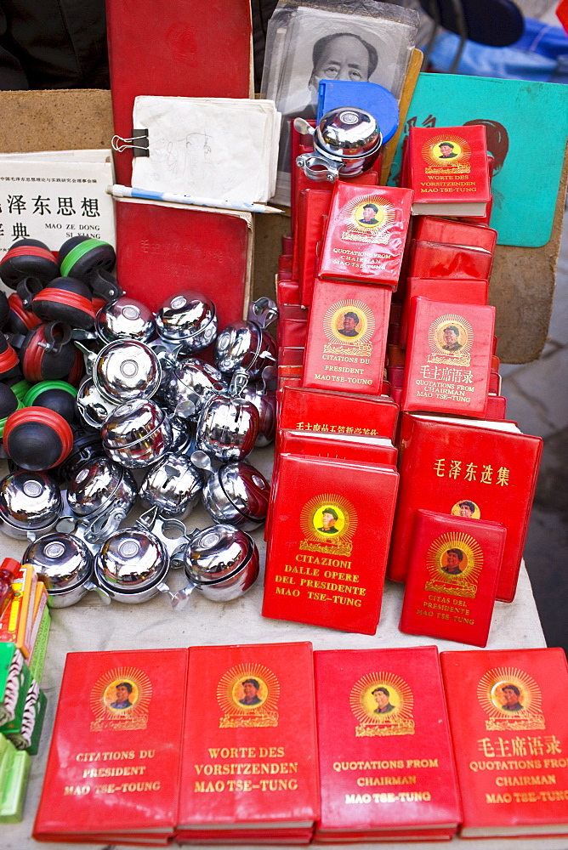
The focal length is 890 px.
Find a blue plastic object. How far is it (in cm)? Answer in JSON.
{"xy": [360, 100], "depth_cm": 78.7}
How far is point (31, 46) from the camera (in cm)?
85.2
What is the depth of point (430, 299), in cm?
70.2
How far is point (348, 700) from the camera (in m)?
0.60
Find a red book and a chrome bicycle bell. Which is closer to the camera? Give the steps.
Red book: at (115, 746), depth ≈ 58.3 cm
Chrome bicycle bell: at (218, 564), depth ≈ 66.6 cm
Comparison: 58.3 < 66.6
Closer to the camera: red book
